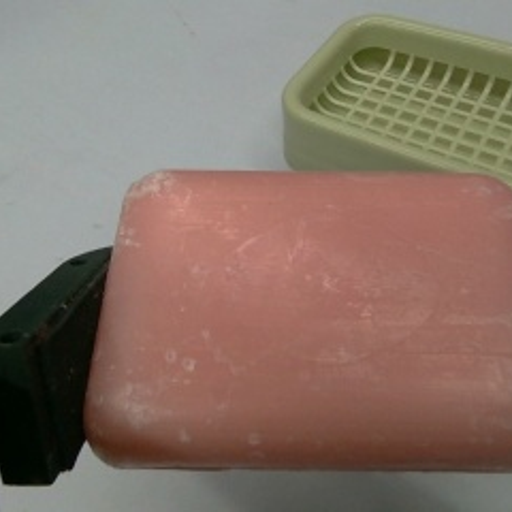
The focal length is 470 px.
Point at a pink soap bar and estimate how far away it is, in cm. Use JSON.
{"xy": [329, 329], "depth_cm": 7.1}
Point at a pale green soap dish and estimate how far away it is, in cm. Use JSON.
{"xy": [417, 97], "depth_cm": 21.9}
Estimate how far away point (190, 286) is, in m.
0.075
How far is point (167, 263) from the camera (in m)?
0.077
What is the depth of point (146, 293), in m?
0.074
